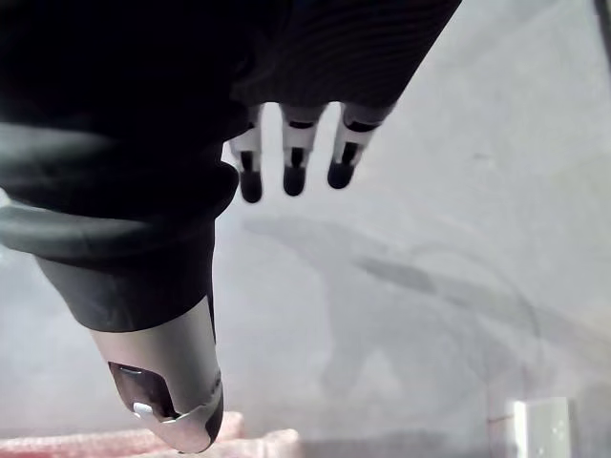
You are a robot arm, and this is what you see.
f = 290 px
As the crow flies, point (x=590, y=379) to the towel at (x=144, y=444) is 49 cm.
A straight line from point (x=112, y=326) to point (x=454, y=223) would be 30 cm long.
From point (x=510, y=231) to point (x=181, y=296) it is 37 cm.
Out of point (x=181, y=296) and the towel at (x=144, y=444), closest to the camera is point (x=181, y=296).
